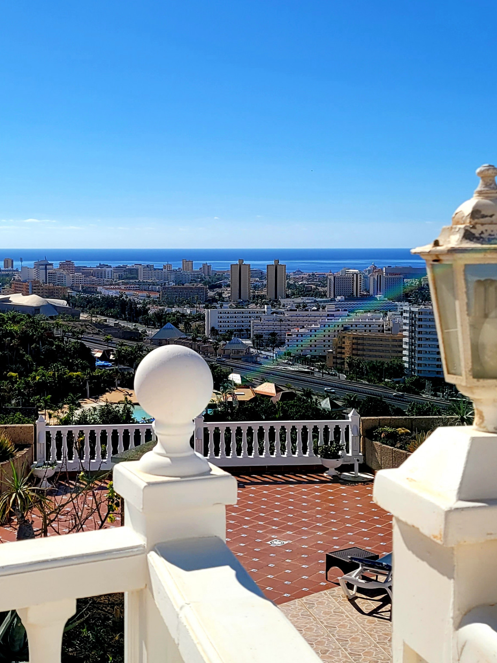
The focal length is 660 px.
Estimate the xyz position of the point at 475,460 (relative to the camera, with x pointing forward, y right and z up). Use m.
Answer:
(1.05, 0.34, -0.20)

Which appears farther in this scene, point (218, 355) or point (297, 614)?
point (218, 355)

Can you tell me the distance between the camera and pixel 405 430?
9848 mm

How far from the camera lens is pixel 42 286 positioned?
55.8 m

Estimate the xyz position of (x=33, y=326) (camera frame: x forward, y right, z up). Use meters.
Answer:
(20.08, -6.73, 0.13)

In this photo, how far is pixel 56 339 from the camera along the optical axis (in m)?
19.5

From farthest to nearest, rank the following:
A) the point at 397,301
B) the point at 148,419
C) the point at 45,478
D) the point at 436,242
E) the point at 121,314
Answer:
the point at 121,314
the point at 397,301
the point at 148,419
the point at 45,478
the point at 436,242

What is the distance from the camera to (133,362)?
18561 millimetres

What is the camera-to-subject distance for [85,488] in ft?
15.0

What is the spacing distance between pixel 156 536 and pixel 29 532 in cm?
299

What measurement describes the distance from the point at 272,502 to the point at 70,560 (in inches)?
279

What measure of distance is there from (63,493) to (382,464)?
4315 mm

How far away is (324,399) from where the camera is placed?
13.5 m

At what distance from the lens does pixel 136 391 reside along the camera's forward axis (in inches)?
56.3

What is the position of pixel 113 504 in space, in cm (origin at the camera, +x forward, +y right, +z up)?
(467, -96, -123)

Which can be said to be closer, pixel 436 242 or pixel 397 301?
pixel 436 242

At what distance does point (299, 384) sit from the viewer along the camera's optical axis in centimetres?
1577

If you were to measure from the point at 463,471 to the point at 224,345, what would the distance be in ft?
69.8

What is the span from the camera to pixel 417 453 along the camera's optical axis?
3.78 feet

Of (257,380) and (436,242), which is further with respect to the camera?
(257,380)

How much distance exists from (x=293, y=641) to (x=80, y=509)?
566cm

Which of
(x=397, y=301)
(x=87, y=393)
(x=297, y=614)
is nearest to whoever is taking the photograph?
(x=297, y=614)

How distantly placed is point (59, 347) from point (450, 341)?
59.8 ft
